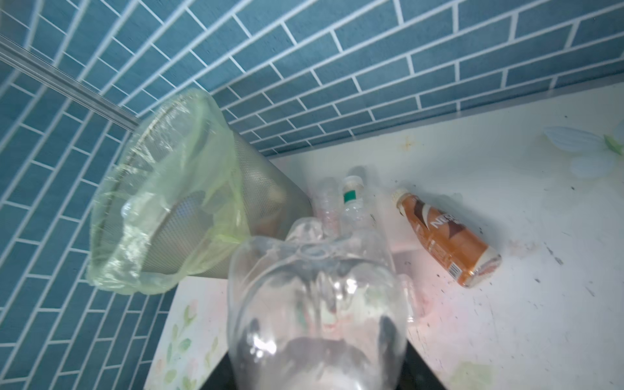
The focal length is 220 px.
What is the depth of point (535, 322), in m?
0.260
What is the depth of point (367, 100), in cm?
43.7
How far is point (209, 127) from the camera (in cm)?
24.7
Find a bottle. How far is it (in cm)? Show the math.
Position in the image: (456, 247)
Edges: (426, 249), (456, 219)
Span in pixels = √((456 − 426)² + (249 − 219)²) = 42 px
Real span ≈ 5.5 cm
Depth = focal length × real span / span in pixels = 220 × 5.5 / 42 = 28.8 cm
